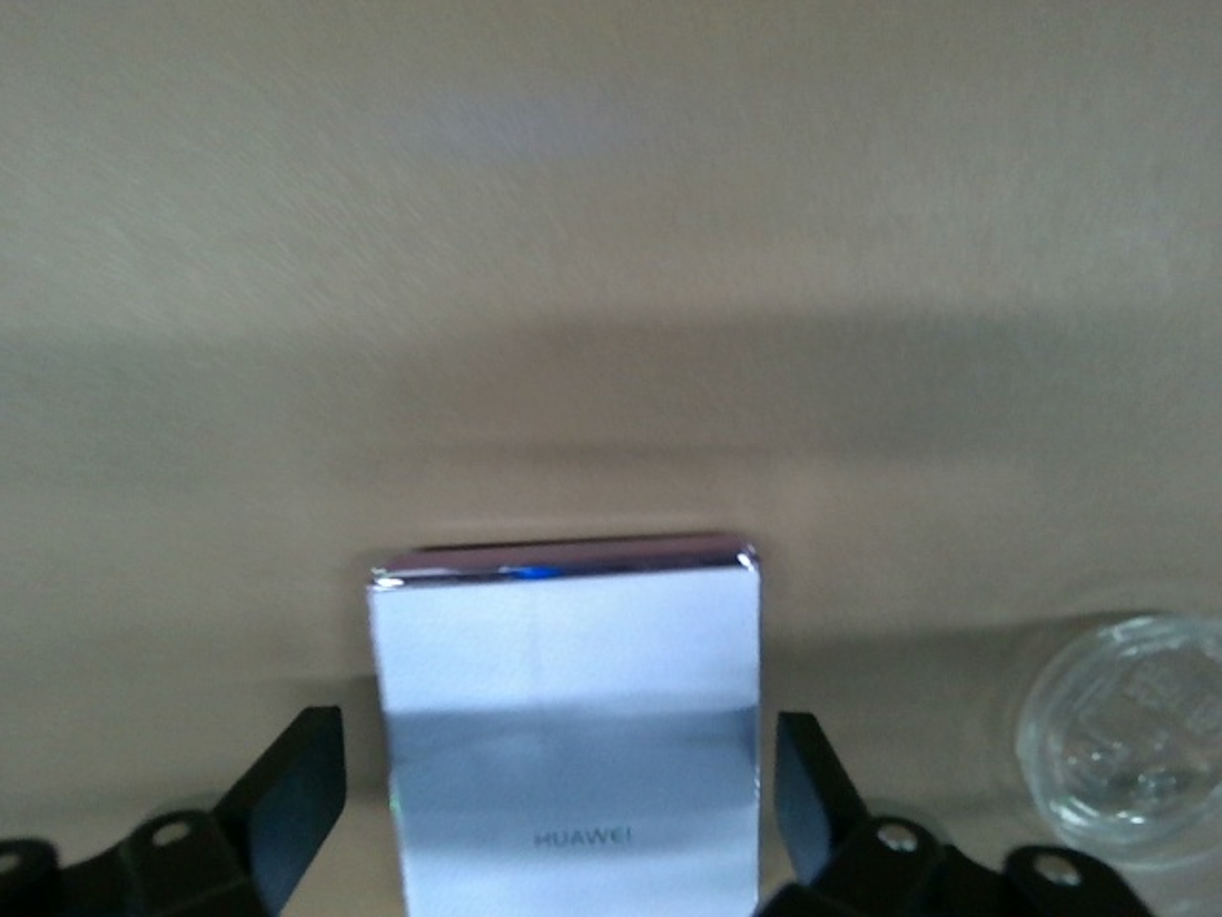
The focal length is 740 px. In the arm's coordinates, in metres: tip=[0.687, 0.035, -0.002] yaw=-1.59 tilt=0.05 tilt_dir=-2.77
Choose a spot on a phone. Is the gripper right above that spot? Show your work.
Phone: at (566, 725)
Spot straight below the gripper: (567, 730)
Error right in the picture ≈ 0.001 m
Error up in the picture ≈ 0.007 m
Picture right, in the arm's axes = (cos(yaw), sin(yaw)) = (cos(-1.59), sin(-1.59)) = (-0.019, -1.000)
Picture up, in the arm's axes = (-sin(yaw), cos(yaw)) = (1.000, -0.019)
Move = error right × picture right + error up × picture up = 0.001 × (-0.019, -1.000) + 0.007 × (1.000, -0.019) = (0.007, -0.001) m
Target = tip + move = (0.687, 0.035) + (0.007, -0.001) = (0.694, 0.034) m
Length of the move = √(0.007² + (-0.001)²) = 0.007 m
Lined up (within 0.02 m)? 0.007 < 0.02, so yes
